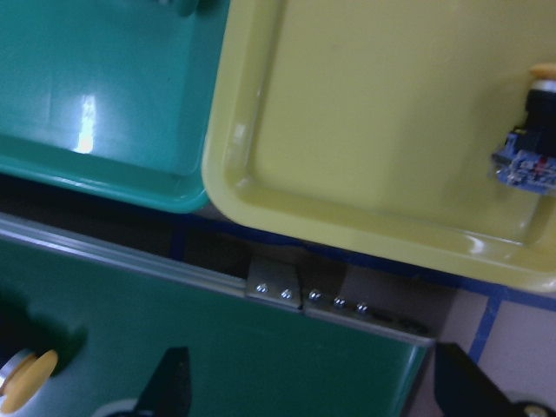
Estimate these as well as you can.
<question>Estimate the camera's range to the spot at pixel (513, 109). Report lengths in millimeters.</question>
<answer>262</answer>
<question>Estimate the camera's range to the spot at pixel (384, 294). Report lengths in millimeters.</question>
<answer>287</answer>
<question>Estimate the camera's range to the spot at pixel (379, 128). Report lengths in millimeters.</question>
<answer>264</answer>
